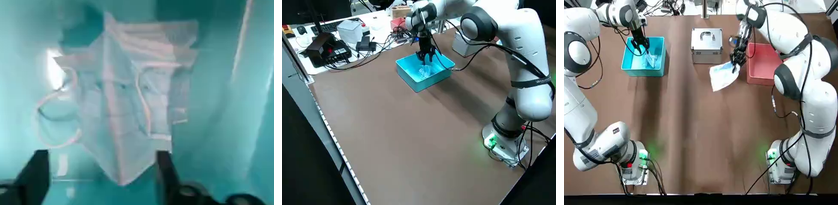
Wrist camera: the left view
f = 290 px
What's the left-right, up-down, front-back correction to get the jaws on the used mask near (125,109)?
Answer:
0.013 metres to the right / 0.013 metres up / 0.061 metres forward.
